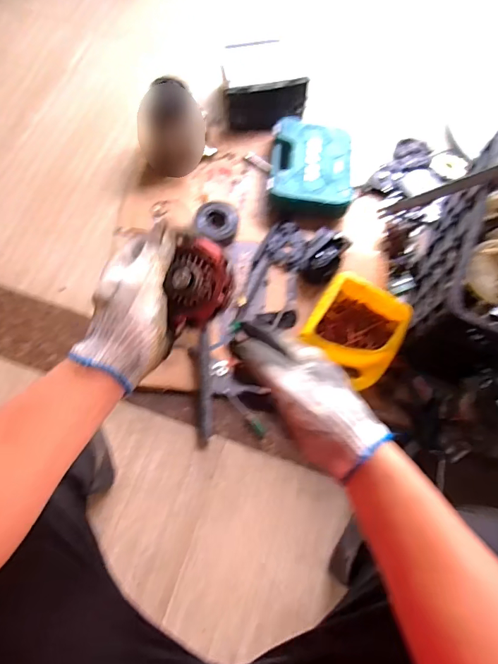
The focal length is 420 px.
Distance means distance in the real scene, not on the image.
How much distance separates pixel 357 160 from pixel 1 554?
4.141 feet

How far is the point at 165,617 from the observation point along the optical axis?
760 millimetres

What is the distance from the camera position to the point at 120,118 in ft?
3.76

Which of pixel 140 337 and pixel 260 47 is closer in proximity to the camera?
pixel 140 337

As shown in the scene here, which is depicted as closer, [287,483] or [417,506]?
[417,506]

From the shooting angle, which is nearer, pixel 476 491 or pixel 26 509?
pixel 26 509

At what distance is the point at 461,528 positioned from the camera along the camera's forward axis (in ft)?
1.01

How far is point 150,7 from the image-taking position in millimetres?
1349

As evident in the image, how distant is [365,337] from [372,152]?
0.65m

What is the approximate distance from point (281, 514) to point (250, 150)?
2.894ft

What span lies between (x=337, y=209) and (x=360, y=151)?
327 millimetres

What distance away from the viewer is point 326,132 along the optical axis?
105.9 cm

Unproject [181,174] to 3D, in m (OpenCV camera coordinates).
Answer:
(-0.172, -0.402, 1.080)

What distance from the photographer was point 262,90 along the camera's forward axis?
1.07 metres

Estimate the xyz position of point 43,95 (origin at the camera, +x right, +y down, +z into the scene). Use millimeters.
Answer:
(-586, -674, 1207)

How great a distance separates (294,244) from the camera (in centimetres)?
101.4

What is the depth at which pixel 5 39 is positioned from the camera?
1290 mm

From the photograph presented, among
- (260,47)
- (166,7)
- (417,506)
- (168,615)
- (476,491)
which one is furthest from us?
(166,7)

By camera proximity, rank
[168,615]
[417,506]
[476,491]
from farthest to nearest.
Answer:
[476,491]
[168,615]
[417,506]

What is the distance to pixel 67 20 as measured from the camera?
1.33 meters

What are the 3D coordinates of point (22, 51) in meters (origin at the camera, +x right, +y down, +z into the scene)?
(-0.677, -0.842, 1.269)

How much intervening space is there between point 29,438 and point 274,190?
32.39 inches

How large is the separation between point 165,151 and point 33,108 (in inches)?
19.50
